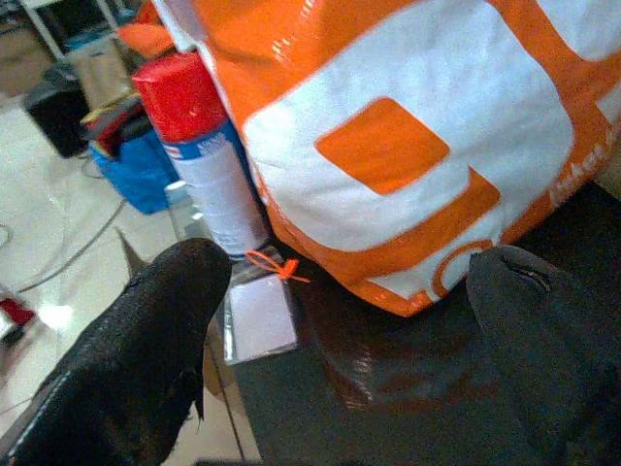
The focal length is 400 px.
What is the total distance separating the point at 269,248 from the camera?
1.343 feet

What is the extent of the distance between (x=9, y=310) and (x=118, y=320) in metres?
1.418

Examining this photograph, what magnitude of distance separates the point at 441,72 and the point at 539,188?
148 mm

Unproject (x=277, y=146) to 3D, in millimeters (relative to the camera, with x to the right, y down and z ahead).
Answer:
(-23, -53, 243)

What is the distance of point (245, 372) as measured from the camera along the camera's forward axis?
336 mm

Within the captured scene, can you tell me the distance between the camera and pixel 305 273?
389 mm

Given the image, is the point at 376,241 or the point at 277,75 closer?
the point at 277,75

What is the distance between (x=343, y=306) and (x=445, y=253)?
0.354 feet

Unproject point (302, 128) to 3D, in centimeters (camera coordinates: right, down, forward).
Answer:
(-0.7, -6.0, 22.8)

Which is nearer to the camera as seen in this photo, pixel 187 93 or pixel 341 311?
pixel 187 93

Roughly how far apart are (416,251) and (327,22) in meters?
0.165

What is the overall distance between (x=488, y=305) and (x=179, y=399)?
69 millimetres

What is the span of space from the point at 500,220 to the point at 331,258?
0.133 metres

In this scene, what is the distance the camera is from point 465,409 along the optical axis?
0.932ft

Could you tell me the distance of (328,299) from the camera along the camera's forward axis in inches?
14.44

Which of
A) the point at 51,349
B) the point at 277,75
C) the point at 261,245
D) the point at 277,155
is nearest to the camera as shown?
the point at 277,75

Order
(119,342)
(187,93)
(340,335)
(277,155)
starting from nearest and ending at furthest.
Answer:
(119,342)
(277,155)
(187,93)
(340,335)

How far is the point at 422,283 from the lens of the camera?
31.1cm

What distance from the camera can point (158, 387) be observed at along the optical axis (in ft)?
0.220

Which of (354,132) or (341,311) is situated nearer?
(354,132)

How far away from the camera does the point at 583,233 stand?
362 mm

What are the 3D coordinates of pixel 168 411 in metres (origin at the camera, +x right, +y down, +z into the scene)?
(-0.026, 0.032, 0.070)

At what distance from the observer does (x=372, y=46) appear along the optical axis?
0.201m
